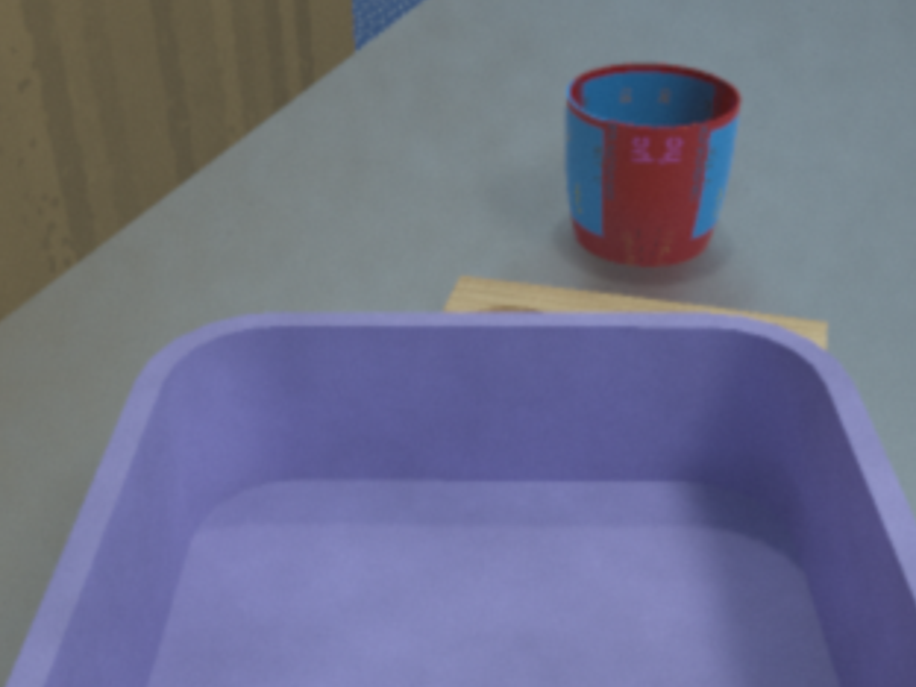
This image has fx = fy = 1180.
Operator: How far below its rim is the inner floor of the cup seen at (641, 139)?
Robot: 2 inches
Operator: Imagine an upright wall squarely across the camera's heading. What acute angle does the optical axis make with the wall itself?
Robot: 56°
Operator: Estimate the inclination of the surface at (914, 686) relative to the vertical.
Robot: 0°
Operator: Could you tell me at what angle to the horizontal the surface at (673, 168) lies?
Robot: 88°
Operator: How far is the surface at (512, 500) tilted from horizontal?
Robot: 0°
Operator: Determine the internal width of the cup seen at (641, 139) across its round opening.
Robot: 3 inches
